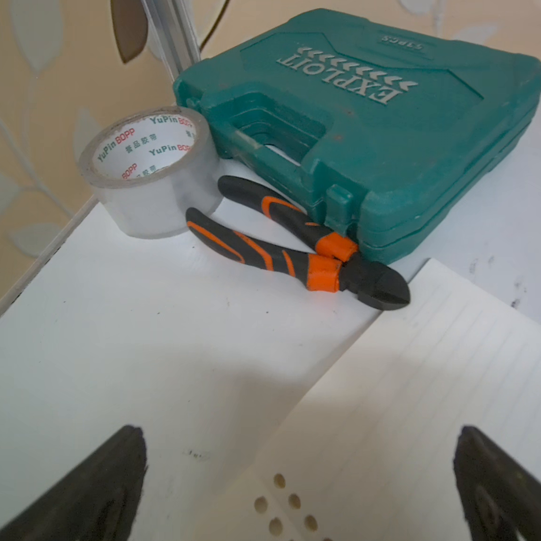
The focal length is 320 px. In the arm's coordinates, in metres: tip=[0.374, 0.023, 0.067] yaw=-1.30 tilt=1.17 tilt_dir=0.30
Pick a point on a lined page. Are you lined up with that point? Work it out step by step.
Lined page: pixel (453, 361)
Going straight down, the gripper lands at: (309, 475)
Gap right in the image ≈ 0.076 m
Gap up in the image ≈ 0.045 m
Image right, in the arm's axes = (cos(yaw), sin(yaw)) = (cos(-1.30), sin(-1.30)) = (0.267, -0.964)
Image up, in the arm's axes = (-sin(yaw), cos(yaw)) = (0.964, 0.267)
Move = gap right · image right + gap up · image up = 0.076 · (0.267, -0.964) + 0.045 · (0.964, 0.267) = (0.064, -0.061) m
Goal = tip + move = (0.374, 0.023) + (0.064, -0.061) = (0.438, -0.038) m
Length of the move = √(0.064² + (-0.061)²) = 0.088 m
Lined up (within 0.02 m)? 0.088 ≥ 0.02, so no
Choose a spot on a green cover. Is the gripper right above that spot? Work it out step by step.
Green cover: pixel (397, 111)
Going straight down, the gripper lands at: (309, 475)
Gap right in the image ≈ 0.063 m
Gap up in the image ≈ 0.179 m
Image right, in the arm's axes = (cos(yaw), sin(yaw)) = (cos(-1.30), sin(-1.30)) = (0.267, -0.964)
Image up, in the arm's axes = (-sin(yaw), cos(yaw)) = (0.964, 0.267)
Move = gap right · image right + gap up · image up = 0.063 · (0.267, -0.964) + 0.179 · (0.964, 0.267) = (0.189, -0.013) m
Goal = tip + move = (0.374, 0.023) + (0.189, -0.013) = (0.563, 0.010) m
Length of the move = √(0.189² + (-0.013)²) = 0.189 m
Lined up (within 0.02 m)? 0.189 ≥ 0.02, so no
